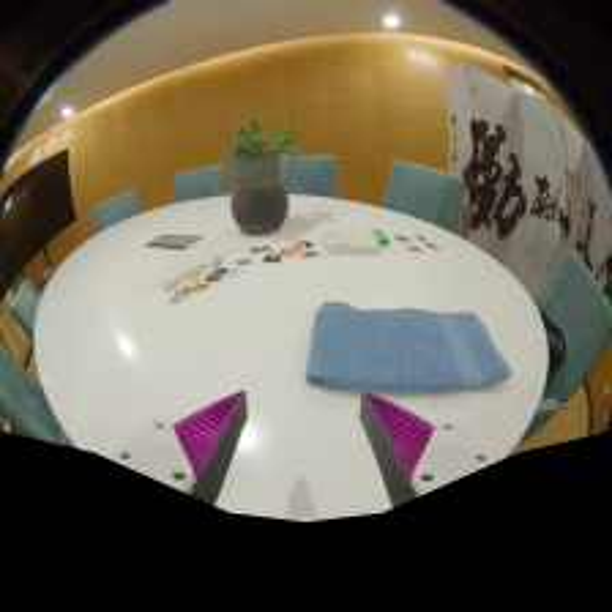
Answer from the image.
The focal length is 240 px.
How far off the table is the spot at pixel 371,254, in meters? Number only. 0.000
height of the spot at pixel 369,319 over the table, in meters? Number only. 0.018
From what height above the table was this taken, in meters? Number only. 0.296
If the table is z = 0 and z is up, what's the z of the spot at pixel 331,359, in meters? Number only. 0.027
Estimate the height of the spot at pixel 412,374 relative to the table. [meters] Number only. 0.021
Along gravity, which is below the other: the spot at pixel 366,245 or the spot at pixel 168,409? spot at pixel 168,409
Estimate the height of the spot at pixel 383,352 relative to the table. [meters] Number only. 0.022
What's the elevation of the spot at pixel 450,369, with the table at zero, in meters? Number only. 0.017
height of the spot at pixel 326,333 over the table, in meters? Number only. 0.025
